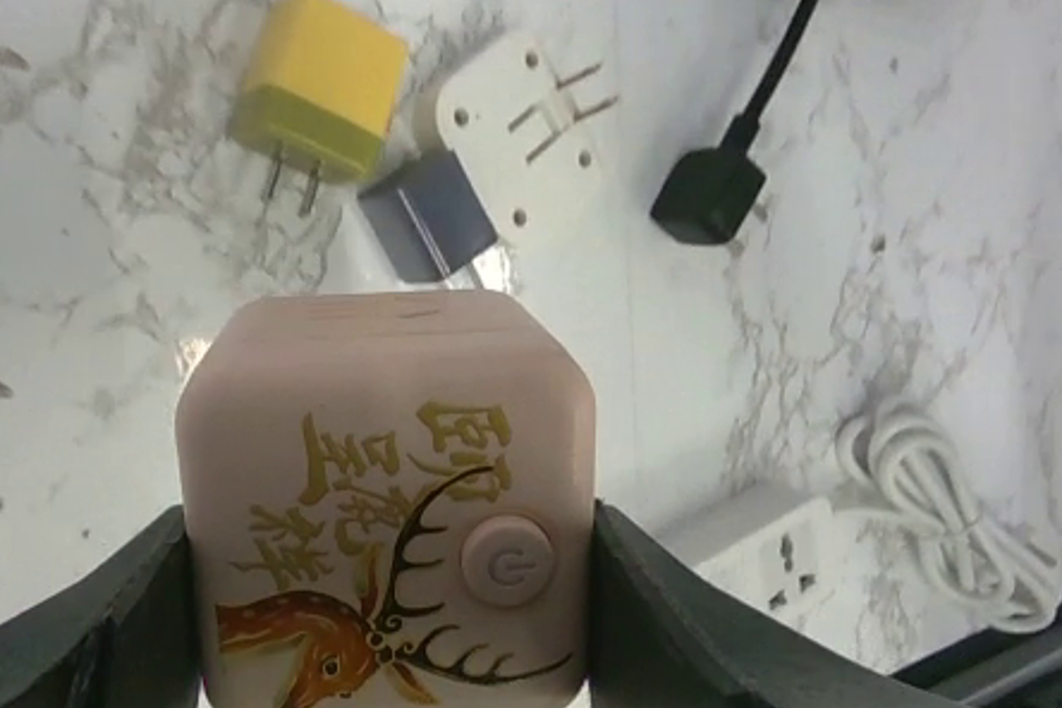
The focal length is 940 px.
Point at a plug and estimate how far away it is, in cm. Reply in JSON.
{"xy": [328, 68], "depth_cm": 27.3}
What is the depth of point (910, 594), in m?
0.497
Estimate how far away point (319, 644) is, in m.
0.126
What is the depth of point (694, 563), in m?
0.373
